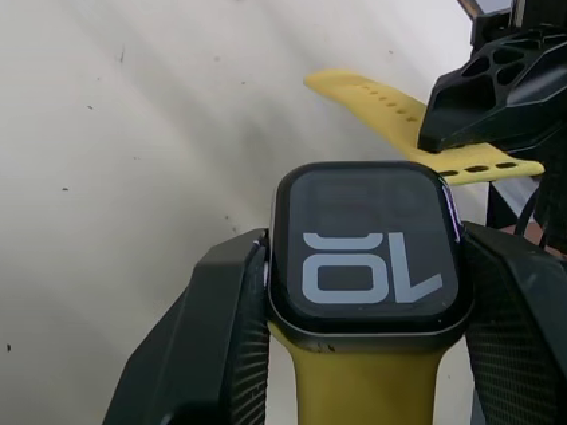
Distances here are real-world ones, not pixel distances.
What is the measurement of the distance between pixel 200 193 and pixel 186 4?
93 mm

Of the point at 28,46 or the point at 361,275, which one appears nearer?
the point at 361,275

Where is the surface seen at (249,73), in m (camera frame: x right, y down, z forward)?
(-0.016, -0.063, 0.236)

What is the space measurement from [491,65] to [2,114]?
132 millimetres

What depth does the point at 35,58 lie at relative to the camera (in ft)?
0.53

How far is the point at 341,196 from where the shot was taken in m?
0.10

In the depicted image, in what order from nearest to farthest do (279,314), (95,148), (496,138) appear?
(279,314), (496,138), (95,148)

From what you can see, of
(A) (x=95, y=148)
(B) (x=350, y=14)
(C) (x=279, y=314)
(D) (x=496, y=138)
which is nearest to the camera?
(C) (x=279, y=314)

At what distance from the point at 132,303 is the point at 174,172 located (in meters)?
0.05

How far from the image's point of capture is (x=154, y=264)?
162mm

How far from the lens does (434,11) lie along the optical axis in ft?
1.60

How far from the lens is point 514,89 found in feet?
0.41

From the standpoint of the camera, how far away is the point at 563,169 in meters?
0.16

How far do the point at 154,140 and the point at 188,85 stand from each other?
3.4 cm

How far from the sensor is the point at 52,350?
0.13 meters

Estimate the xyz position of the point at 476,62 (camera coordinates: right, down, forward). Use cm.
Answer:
(5.0, -3.9, 13.1)

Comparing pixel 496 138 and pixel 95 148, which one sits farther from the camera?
pixel 95 148

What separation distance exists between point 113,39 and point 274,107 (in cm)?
7.6

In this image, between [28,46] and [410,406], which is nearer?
[410,406]

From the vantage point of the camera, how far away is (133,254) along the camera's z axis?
158 millimetres

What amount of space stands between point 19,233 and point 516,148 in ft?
0.44

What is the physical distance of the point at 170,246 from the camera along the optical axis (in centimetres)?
16.8

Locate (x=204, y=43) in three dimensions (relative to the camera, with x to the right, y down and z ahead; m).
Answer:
(-0.034, -0.072, 0.222)
